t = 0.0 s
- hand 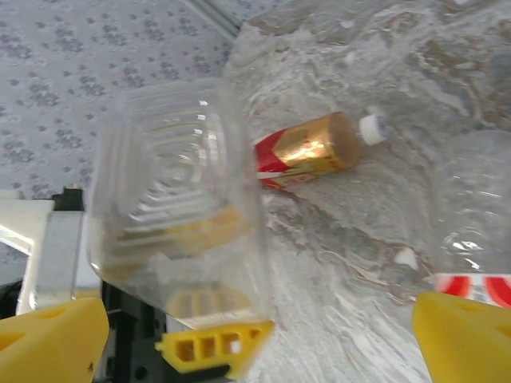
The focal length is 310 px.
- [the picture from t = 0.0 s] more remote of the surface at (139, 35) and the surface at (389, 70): surface at (139, 35)
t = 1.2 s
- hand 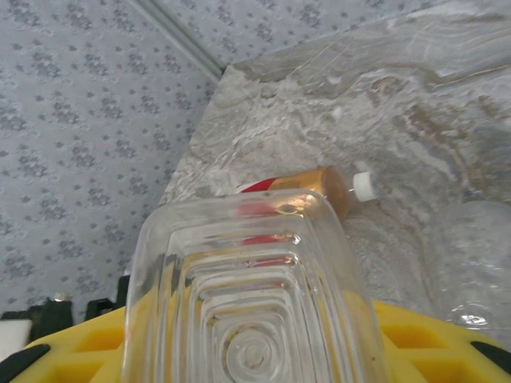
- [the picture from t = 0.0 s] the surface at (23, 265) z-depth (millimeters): 588
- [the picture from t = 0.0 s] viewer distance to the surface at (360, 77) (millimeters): 411
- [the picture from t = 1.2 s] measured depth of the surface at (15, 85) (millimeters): 533
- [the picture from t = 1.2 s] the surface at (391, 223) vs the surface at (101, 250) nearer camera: surface at (391, 223)
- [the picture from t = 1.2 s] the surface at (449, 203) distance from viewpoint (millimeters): 301
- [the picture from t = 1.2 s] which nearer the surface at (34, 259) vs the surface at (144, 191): surface at (34, 259)
